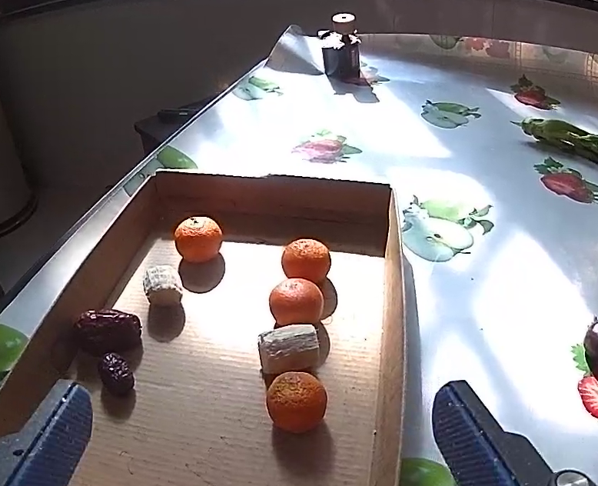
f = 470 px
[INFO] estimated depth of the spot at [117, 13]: 141.4 cm
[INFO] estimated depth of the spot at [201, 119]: 52.0 cm
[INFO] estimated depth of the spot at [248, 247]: 35.8 cm
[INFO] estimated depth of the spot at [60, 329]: 26.8 cm
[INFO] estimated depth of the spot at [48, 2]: 145.7 cm
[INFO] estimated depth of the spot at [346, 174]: 45.1 cm
